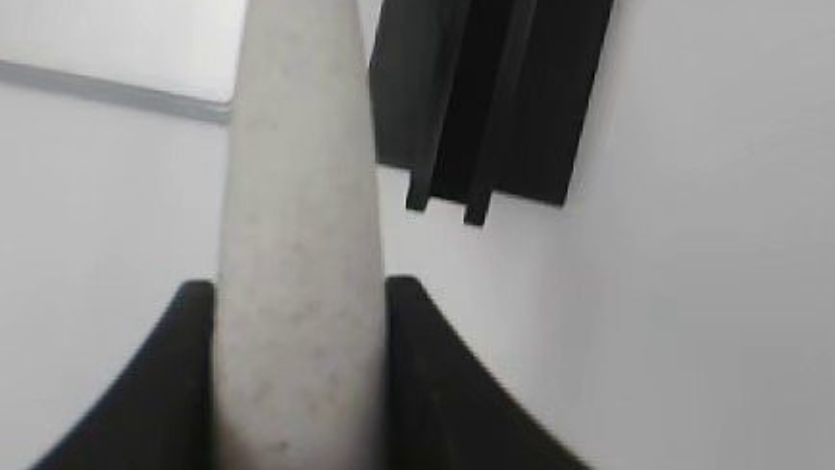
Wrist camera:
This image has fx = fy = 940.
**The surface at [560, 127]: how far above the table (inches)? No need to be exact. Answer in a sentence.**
Its height is 0 inches.

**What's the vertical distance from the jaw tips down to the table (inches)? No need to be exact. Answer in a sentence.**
I'd estimate 9 inches.

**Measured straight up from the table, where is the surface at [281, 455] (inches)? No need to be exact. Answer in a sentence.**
It's 10 inches up.

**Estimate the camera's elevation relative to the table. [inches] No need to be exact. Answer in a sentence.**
The camera is at 13 inches.

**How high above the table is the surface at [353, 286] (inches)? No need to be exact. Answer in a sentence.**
Its height is 10 inches.

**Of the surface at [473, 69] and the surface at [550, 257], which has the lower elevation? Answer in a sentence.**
It's the surface at [550, 257].

